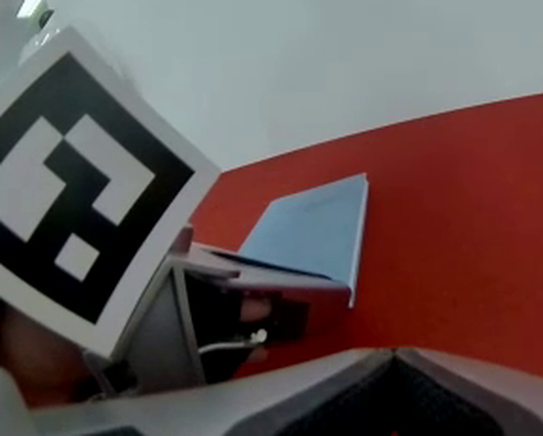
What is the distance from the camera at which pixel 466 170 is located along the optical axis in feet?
0.908

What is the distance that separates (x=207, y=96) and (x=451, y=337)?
778 millimetres

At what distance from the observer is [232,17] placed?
61.2cm

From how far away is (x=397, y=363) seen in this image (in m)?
0.089

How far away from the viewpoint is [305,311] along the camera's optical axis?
157mm

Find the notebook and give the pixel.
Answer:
(312,226)

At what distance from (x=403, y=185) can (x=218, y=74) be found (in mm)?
582

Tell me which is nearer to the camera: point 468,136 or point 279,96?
point 468,136

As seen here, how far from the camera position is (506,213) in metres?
0.187

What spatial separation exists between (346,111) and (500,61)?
355 millimetres

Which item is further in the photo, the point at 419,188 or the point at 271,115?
the point at 271,115

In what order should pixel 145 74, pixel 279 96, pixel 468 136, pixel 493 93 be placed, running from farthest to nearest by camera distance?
pixel 145 74
pixel 279 96
pixel 493 93
pixel 468 136

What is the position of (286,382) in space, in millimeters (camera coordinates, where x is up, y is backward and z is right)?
(-48, -80, 2)

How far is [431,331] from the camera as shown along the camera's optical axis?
0.148 meters

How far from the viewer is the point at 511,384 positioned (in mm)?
50

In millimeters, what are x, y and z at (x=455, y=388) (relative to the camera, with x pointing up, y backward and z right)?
(-47, -58, 45)

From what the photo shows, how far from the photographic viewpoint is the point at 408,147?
41.4cm

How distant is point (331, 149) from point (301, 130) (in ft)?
0.415
